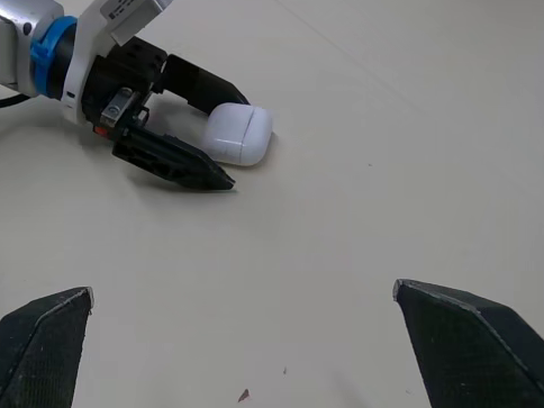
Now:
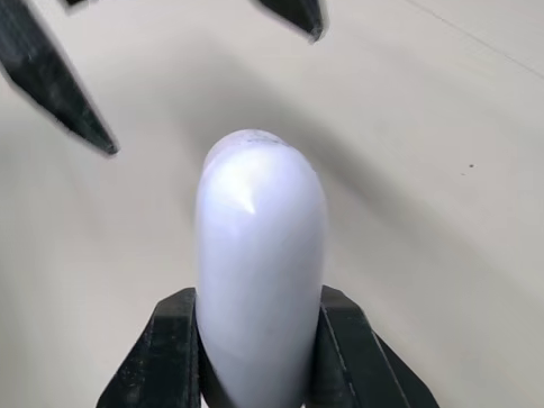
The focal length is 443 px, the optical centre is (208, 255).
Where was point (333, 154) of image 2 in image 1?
[273, 151]
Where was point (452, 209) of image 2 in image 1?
[365, 205]
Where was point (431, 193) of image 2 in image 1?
[349, 192]
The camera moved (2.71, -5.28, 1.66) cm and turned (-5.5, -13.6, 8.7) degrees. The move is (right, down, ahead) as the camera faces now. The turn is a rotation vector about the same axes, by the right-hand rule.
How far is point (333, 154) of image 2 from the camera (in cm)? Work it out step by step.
Same point in image 1: (273, 151)
Lens distortion: small
Corrected for the turn = (273, 151) rotated by (5.5, 13.6, -8.7) degrees = (368, 79)
Parallax in y = 79 − 154 = -75 px
Pixels from centre = 79 − 255 = -176 px
Depth = (focal length × move down − pixels from centre × move ahead) ÷ parallax = (443 × (-5.28) − (-176) × 1.66) ÷ (-75) = (-2339.04 − (-292.16)) ÷ (-75) = -2046.88 ÷ (-75) = 27.3 cm
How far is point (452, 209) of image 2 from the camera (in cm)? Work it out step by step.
Same point in image 1: (365, 205)
Lens distortion: small
Corrected for the turn = (365, 205) rotated by (5.5, 13.6, -8.7) degrees = (486, 117)
Parallax in y = 117 − 209 = -92 px
Pixels from centre = 117 − 255 = -138 px
Depth = (focal length × move down − pixels from centre × move ahead) ÷ parallax = (443 × (-5.28) − (-138) × 1.66) ÷ (-92) = (-2339.04 − (-229.08)) ÷ (-92) = -2109.96 ÷ (-92) = 22.9 cm
